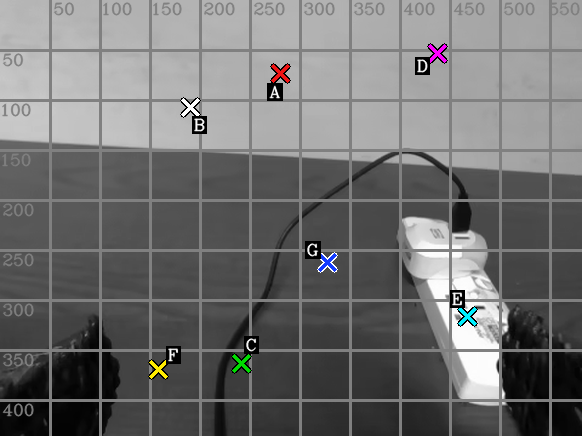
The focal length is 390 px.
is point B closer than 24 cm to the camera No
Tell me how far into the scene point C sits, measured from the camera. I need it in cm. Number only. 28.5
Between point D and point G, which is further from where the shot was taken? point D
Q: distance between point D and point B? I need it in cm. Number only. 35.9
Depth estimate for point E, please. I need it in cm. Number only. 29.8
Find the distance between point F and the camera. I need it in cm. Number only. 27.7
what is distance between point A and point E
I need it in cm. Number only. 41.0
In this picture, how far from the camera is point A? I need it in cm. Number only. 55.6
